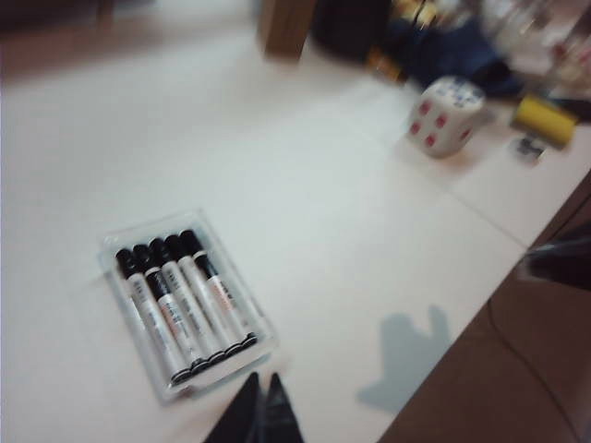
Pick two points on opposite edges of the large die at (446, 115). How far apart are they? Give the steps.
Physical span: about 9.5 cm
Edge pixels: (421, 96), (471, 134)
Apparent span = sqrt((471 - 421)^2 + (134 - 96)^2) = 63 px
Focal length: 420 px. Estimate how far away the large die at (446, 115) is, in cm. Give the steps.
Depth = focal length * physical span / apparent span = 420 * 9.5 / 63 = 63.3 cm
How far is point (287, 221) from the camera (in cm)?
49.5
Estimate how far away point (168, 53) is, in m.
0.652
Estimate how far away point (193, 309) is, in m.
0.379
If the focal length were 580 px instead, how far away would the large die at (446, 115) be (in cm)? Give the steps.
Depth = focal length * physical span / apparent span = 580 * 9.5 / 63 = 87.5 cm
